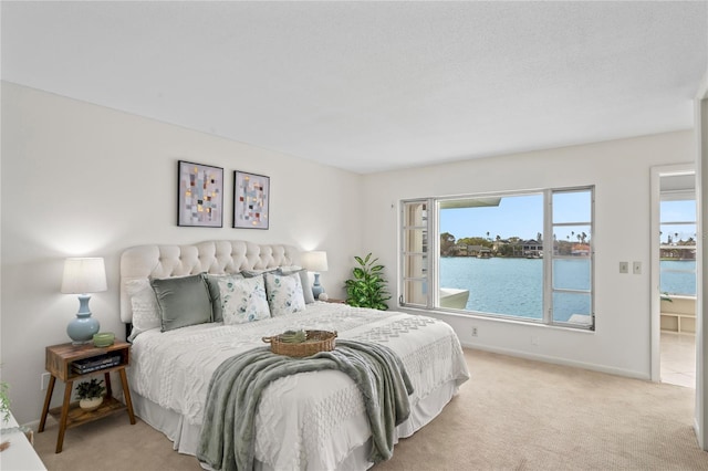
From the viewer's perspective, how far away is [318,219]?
5.24 metres

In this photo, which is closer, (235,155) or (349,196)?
(235,155)

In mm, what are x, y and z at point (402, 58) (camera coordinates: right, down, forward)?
(293, -1081, 2285)

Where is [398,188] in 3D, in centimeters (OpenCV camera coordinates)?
(68, -72, 571)

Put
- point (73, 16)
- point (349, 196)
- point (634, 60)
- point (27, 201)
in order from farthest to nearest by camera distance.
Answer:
point (349, 196) → point (27, 201) → point (634, 60) → point (73, 16)

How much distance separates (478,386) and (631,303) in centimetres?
189

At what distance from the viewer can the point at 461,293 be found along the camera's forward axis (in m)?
5.68

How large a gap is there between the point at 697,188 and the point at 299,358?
3048 mm

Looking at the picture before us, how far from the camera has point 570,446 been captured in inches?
102

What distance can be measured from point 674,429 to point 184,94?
450 centimetres

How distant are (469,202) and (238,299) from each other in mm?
3680

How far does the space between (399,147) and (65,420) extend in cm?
383

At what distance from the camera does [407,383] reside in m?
2.52

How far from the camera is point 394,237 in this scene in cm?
575

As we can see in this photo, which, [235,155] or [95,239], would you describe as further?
[235,155]

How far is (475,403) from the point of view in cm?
326

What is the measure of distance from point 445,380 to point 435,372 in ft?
0.68

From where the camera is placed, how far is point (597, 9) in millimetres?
1804

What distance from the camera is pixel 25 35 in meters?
2.08

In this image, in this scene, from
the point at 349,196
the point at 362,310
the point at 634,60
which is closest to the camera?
the point at 634,60

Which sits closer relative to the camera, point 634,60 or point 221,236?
point 634,60

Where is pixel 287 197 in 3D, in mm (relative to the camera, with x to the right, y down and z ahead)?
(-852, -486, 4781)

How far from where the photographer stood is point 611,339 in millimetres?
4035
